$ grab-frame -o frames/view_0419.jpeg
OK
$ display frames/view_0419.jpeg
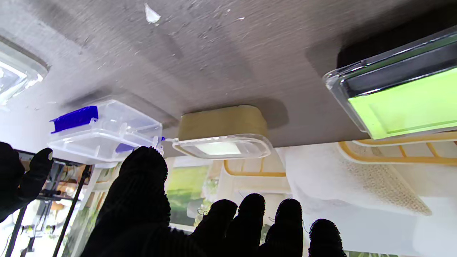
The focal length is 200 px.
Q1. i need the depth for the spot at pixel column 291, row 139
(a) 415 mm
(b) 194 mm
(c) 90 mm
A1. (a)

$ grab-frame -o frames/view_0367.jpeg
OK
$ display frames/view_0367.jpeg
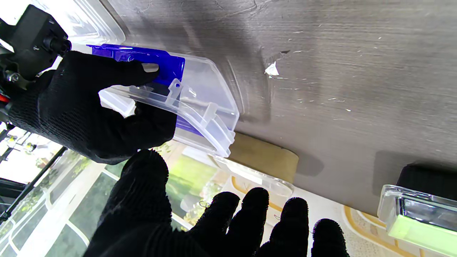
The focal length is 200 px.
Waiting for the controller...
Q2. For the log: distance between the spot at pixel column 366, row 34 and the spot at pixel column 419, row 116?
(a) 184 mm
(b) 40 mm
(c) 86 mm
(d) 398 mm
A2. (c)

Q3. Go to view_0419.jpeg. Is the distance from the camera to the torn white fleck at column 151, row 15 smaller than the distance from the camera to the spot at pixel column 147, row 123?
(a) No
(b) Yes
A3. (b)

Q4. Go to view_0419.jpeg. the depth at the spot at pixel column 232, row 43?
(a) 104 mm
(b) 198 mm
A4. (b)

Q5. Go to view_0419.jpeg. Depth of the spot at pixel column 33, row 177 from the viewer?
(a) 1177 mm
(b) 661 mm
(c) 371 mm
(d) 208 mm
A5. (d)

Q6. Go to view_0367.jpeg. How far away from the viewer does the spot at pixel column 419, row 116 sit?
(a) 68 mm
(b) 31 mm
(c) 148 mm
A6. (c)

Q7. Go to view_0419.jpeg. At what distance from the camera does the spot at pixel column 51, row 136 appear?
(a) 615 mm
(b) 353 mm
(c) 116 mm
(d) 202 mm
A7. (b)

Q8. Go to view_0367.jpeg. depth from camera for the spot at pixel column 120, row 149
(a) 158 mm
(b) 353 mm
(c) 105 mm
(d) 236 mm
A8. (a)

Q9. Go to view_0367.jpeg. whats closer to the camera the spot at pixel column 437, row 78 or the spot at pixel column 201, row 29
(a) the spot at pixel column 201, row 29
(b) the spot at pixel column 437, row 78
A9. (b)

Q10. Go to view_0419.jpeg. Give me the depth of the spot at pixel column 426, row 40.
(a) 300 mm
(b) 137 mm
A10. (b)

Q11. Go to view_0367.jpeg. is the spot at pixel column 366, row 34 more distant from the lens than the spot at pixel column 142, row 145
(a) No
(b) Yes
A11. (a)

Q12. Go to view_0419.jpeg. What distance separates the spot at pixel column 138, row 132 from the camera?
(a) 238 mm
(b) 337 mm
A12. (b)

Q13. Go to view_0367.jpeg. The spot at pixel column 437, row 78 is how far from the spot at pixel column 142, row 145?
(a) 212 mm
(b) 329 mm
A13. (a)

